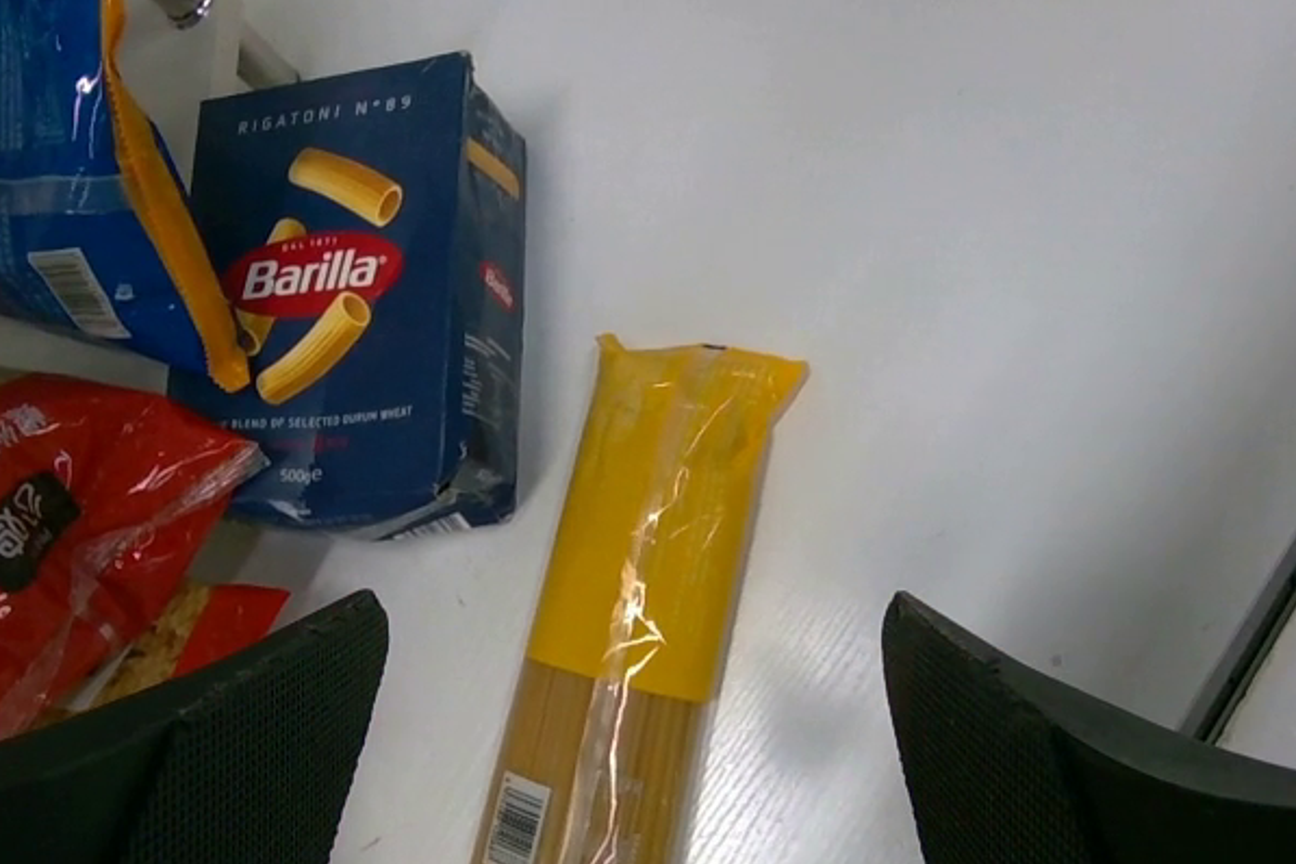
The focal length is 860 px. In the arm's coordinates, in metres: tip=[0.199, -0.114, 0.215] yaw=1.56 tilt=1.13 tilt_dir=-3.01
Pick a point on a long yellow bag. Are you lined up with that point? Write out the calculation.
Long yellow bag: at (578, 852)
Where the gripper would land if lowered straight down: (798, 668)
Gap right in the image ≈ -0.083 m
Gap up in the image ≈ -0.071 m
Image right, in the arm's axes = (cos(yaw), sin(yaw)) = (cos(1.56), sin(1.56)) = (0.011, 1.000)
Image up, in the arm's axes = (-sin(yaw), cos(yaw)) = (-1.000, 0.011)
Move = gap right × image right + gap up × image up = -0.083 × (0.011, 1.000) + (-0.071) × (-1.000, 0.011) = (0.070, -0.084) m
New position = tip + move = (0.199, -0.114) + (0.070, -0.084) = (0.269, -0.198) m
Distance to move = √(0.070² + (-0.084)²) = 0.109 m
Lined up (within 0.02 m)? 0.109 ≥ 0.02, so no
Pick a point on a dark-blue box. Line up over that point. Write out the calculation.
Dark-blue box: at (361, 198)
Where the gripper would land if lowered straight down: (798, 668)
Gap right in the image ≈ -0.167 m
Gap up in the image ≈ 0.193 m
Image right, in the arm's axes = (cos(yaw), sin(yaw)) = (cos(1.56), sin(1.56)) = (0.011, 1.000)
Image up, in the arm's axes = (-sin(yaw), cos(yaw)) = (-1.000, 0.011)
Move = gap right × image right + gap up × image up = -0.167 × (0.011, 1.000) + 0.193 × (-1.000, 0.011) = (-0.195, -0.165) m
New position = tip + move = (0.199, -0.114) + (-0.195, -0.165) = (0.004, -0.279) m
Distance to move = √((-0.195)² + (-0.165)²) = 0.255 m
Lined up already (within 0.02 m)? 0.255 ≥ 0.02, so no
